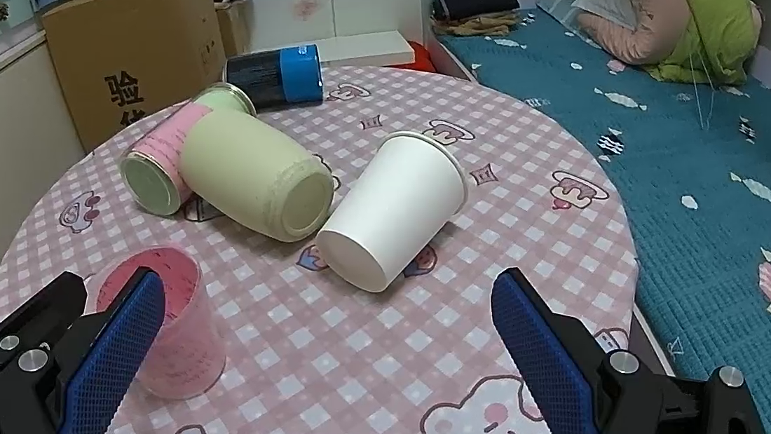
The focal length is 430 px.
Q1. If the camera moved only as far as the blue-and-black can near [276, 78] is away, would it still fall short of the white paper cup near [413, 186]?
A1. no

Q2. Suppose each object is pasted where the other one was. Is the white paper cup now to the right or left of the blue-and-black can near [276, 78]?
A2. left

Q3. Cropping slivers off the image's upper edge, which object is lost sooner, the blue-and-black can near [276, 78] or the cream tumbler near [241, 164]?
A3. the blue-and-black can

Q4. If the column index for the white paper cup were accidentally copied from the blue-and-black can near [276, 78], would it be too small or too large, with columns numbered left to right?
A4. too small

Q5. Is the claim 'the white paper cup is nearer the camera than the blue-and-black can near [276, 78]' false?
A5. no

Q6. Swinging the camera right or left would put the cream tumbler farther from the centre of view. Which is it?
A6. right

